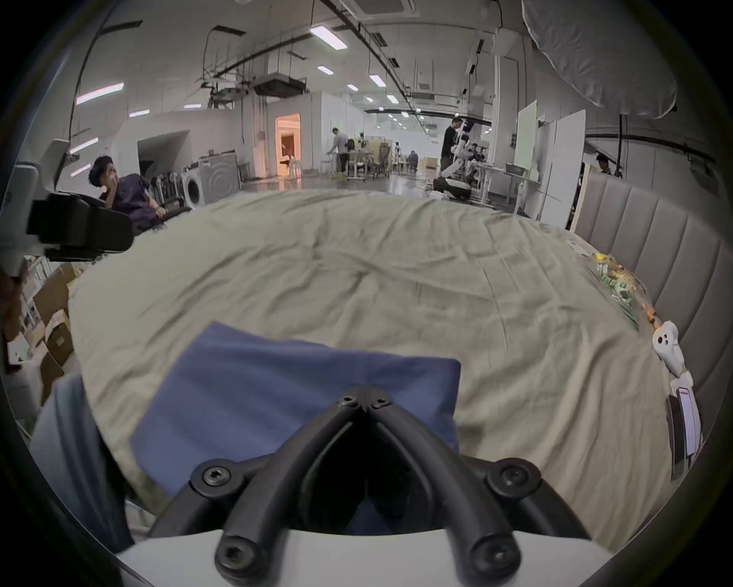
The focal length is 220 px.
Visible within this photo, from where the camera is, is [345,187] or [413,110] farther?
[413,110]

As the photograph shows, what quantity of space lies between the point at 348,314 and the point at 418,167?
707.3cm

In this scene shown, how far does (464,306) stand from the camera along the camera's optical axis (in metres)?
0.270

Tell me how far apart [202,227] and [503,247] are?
0.885 m

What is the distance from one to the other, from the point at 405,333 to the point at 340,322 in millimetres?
72

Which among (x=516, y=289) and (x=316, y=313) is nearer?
(x=316, y=313)

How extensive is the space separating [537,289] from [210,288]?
54.8 cm

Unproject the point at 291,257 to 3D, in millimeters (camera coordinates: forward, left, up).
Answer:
(363, 132, 64)

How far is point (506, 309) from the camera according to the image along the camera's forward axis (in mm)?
266

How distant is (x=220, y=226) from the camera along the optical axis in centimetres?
54.0

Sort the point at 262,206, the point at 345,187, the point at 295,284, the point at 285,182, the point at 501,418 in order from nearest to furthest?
the point at 501,418, the point at 295,284, the point at 262,206, the point at 345,187, the point at 285,182

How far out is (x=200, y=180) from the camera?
5.777 ft

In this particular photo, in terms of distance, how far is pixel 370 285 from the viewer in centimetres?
29.8

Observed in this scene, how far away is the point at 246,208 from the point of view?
0.700 m

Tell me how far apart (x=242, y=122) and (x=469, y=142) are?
6956 millimetres

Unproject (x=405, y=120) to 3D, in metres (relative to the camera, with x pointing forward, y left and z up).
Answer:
(5.415, -1.236, 5.522)

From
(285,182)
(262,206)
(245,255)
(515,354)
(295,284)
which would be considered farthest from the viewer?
(285,182)

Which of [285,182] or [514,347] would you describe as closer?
[514,347]

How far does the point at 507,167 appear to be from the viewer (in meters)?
2.675

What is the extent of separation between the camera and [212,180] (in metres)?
1.895

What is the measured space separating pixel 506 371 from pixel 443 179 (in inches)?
159.56

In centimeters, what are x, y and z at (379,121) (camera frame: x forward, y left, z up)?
(557.7, -41.3, 557.7)

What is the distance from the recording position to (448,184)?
10.887ft
